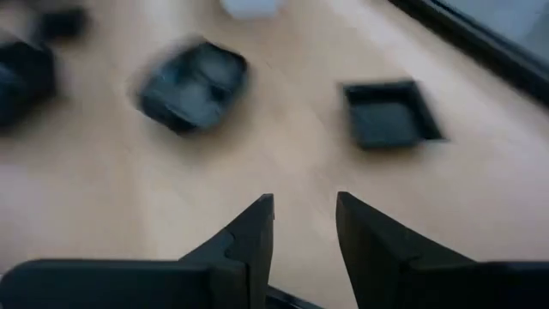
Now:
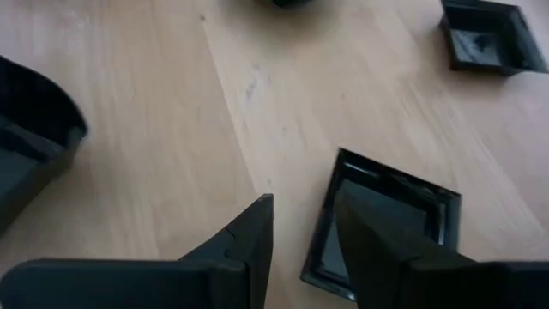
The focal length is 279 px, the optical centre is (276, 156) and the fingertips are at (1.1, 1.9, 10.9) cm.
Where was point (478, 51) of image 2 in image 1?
[387, 127]
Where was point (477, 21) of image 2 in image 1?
[384, 95]
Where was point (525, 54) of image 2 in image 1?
[429, 125]
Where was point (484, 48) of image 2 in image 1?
[393, 123]
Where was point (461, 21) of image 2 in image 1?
[367, 100]
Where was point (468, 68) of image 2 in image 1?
[378, 146]
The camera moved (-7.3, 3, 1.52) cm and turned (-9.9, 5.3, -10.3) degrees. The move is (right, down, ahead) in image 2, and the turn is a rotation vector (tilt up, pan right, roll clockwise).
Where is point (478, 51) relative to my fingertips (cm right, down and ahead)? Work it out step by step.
Same point in image 1: (387, 127)
Lens distortion: small
Without the rotation = (387, 127) rotated by (9.9, -5.3, 10.3) degrees = (368, 97)
Shift in x = 368 - 478 = -110 px
Pixels from centre = 368 - 276 = 92 px
Depth = (focal length * move right - pixels from centre * move ahead) / shift = (279 * (-7.3) - 92 * 1.52) / (-110) = (-2036.7 - 139.84) / (-110) = -2176.54 / (-110) = 19.8 cm
Right of the camera: about 14.6 cm
Down from the camera: about -7.6 cm
Offset = (right, down, depth) - fingertips = (14.6, -7.6, 19.8) - (1.1, 1.9, 10.9) = (13.5, -9.5, 8.9) cm
Would closing now pinch that exact spot? no
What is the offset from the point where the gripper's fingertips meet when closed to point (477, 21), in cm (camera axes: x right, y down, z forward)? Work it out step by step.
Same point in image 1: (384, 95)
Lens distortion: small
Without the rotation = (384, 95) rotated by (9.9, -5.3, 10.3) degrees = (373, 64)
Shift in x = 373 - 477 = -104 px
Pixels from centre = 373 - 276 = 97 px
Depth = (focal length * move right - pixels from centre * move ahead) / shift = (279 * (-7.3) - 97 * 1.52) / (-104) = (-2036.7 - 147.44) / (-104) = -2184.14 / (-104) = 21.0 cm
Right of the camera: about 15.4 cm
Down from the camera: about -10.4 cm
Offset = (right, down, depth) - fingertips = (15.4, -10.4, 21.0) - (1.1, 1.9, 10.9) = (14.3, -12.3, 10.1) cm
Would closing now pinch that exact spot? no
